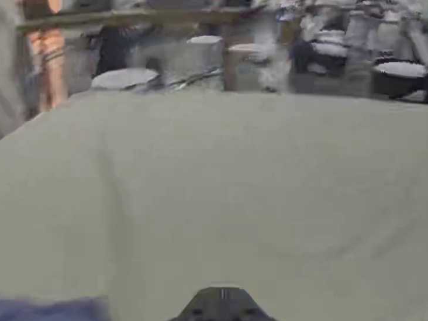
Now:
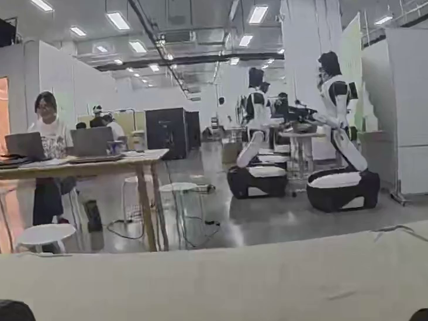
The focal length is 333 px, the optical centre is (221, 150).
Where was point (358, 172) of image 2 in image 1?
[424, 66]
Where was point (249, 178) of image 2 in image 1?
[312, 54]
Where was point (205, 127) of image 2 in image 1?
[257, 4]
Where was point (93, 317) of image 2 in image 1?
[217, 140]
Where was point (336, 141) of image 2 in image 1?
[408, 30]
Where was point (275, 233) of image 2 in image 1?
hidden
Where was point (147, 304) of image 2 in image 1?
[271, 132]
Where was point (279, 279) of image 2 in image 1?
[394, 128]
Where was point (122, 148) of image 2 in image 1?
[201, 0]
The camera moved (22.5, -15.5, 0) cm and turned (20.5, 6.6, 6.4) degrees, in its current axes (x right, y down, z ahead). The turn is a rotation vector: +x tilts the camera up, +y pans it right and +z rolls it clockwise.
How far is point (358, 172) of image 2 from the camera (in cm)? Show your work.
Same point in image 1: (424, 66)
Lens distortion: too large to triangulate
Estimated depth ≈ 306.2 cm
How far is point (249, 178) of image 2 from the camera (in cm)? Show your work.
Same point in image 1: (312, 54)
Lens distortion: too large to triangulate
Estimated depth ≈ 378.7 cm
